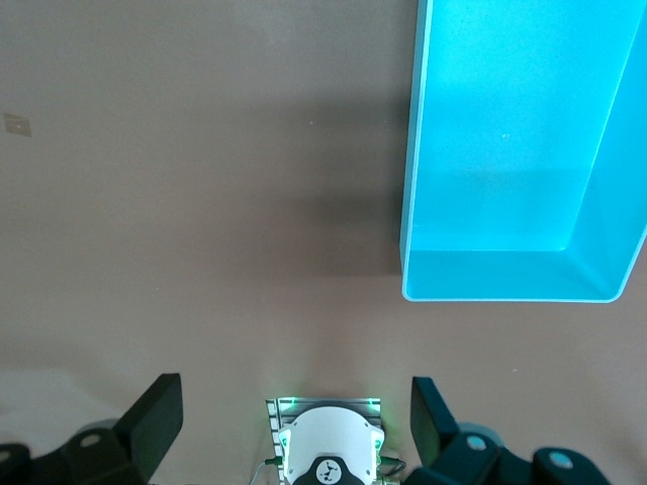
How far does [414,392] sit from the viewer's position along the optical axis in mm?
141

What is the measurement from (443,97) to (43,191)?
0.508 meters

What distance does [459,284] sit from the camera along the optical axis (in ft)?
1.494

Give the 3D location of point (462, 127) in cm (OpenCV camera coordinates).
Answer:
(15.6, -13.3, 44.5)

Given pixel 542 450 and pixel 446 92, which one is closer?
pixel 542 450

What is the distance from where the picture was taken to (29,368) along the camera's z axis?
0.657 meters

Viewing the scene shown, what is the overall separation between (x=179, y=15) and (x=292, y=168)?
0.646 feet

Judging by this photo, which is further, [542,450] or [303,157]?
[303,157]

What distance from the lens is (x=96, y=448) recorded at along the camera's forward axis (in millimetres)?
103

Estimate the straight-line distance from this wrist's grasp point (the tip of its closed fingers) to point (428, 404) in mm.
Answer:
59

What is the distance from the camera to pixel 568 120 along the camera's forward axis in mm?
436

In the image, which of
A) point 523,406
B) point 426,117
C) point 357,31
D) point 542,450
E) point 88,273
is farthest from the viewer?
point 523,406

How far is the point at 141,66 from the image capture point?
0.425 meters

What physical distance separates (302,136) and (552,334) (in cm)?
46.9

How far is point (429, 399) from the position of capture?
0.127 metres

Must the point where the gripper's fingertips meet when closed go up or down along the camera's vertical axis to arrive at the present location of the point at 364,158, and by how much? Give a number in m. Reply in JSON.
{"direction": "up", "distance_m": 0.162}

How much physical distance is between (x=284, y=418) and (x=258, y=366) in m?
0.135

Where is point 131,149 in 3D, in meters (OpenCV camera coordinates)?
(-0.235, -0.115, 0.470)

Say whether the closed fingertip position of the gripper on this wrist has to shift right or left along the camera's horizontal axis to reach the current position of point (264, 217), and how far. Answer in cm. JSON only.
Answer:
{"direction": "left", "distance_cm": 6.9}

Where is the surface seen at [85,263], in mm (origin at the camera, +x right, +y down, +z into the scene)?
(-342, 27, 551)

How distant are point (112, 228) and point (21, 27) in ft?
0.784

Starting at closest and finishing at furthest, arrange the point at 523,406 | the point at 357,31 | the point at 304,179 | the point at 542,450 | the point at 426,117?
the point at 542,450 → the point at 357,31 → the point at 426,117 → the point at 304,179 → the point at 523,406

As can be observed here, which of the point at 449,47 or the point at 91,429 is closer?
the point at 91,429

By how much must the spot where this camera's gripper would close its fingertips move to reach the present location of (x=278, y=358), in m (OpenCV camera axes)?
(-0.065, 0.123, 0.461)

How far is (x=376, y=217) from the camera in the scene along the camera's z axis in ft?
1.647

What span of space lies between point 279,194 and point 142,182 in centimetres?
17.4

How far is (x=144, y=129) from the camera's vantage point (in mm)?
458
